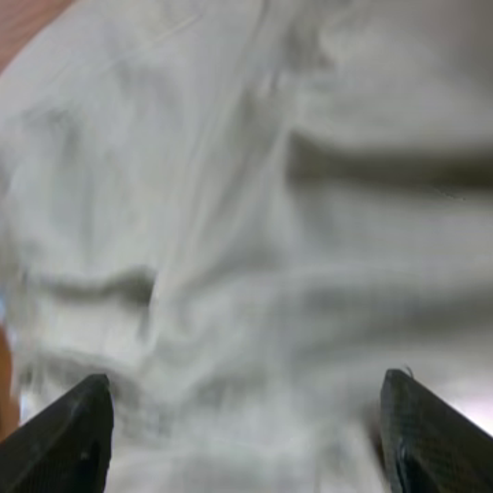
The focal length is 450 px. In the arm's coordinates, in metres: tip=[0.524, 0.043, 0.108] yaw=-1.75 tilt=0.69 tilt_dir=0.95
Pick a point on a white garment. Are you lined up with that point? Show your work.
White garment: at (208, 143)
Going straight down, the gripper lands at: (411, 292)
Gap right in the picture: about -0.113 m
Gap up in the picture: about 0.067 m
Picture right, in the arm's axes = (cos(yaw), sin(yaw)) = (cos(-1.75), sin(-1.75)) = (-0.178, -0.984)
Picture up, in the arm's axes = (-sin(yaw), cos(yaw)) = (0.984, -0.178)
Move = gap right * picture right + gap up * picture up = -0.113 * (-0.178, -0.984) + 0.067 * (0.984, -0.178) = (0.086, 0.099) m
Goal = tip + move = (0.524, 0.043) + (0.086, 0.099) = (0.610, 0.142) m
Distance to move = sqrt(0.086^2 + 0.099^2) = 0.131 m
Lined up (within 0.02 m)? 0.131 >= 0.02, so no
